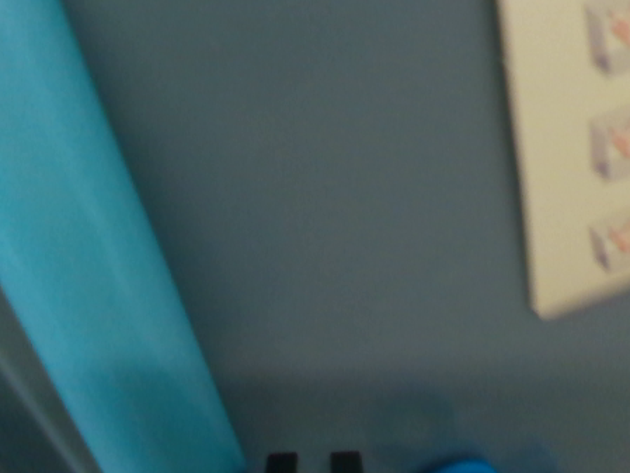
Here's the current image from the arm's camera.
The thick turquoise handle bar near <45, 223> appears at a camera distance of 114 mm.
The point at <30, 159> appears at a camera distance of 110 mm.
The point at <167, 149> appears at a camera distance of 131 mm.
The point at <91, 215> appears at a camera distance of 116 mm.
